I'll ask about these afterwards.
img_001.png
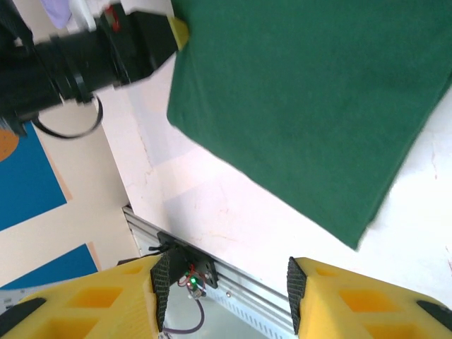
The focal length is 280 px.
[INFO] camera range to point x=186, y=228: 540 mm
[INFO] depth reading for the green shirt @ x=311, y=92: 229 mm
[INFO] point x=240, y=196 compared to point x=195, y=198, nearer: Point x=240, y=196
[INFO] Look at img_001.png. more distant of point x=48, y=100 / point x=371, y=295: Point x=48, y=100
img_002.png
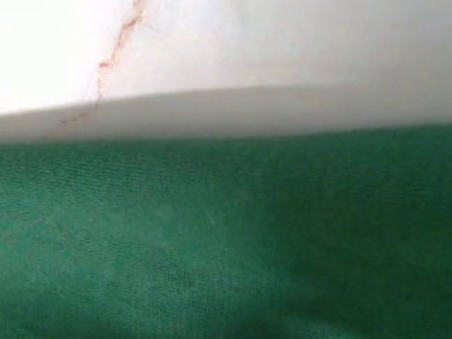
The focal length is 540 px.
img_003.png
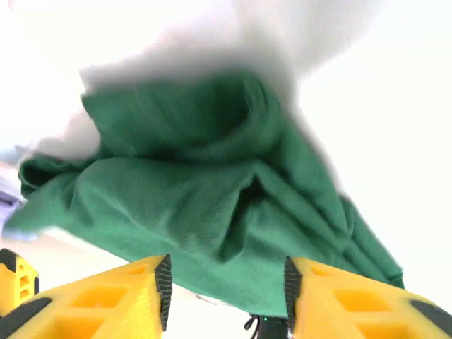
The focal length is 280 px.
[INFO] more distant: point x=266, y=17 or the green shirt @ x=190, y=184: The green shirt @ x=190, y=184
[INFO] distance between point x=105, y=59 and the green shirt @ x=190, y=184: 56 mm
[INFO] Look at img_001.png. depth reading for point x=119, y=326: 55 mm
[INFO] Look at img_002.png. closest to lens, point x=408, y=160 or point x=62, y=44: Point x=408, y=160
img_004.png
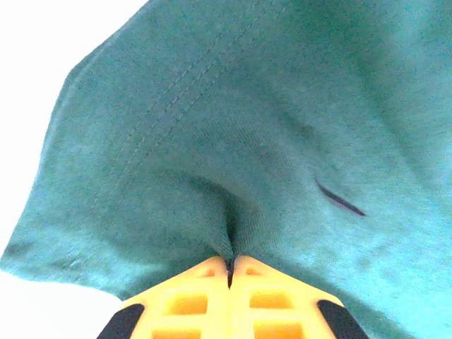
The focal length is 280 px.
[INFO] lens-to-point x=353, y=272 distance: 105 mm
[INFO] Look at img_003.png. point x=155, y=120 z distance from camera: 111 mm
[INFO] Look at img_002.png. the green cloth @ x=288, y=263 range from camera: 97 mm
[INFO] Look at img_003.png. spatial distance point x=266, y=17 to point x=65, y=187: 159 mm
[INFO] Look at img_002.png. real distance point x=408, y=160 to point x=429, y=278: 20 mm
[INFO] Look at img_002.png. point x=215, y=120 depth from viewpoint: 102 mm
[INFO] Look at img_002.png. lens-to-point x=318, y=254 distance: 93 mm
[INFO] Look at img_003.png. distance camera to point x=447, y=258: 154 mm
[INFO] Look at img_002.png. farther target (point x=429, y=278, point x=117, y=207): Point x=117, y=207
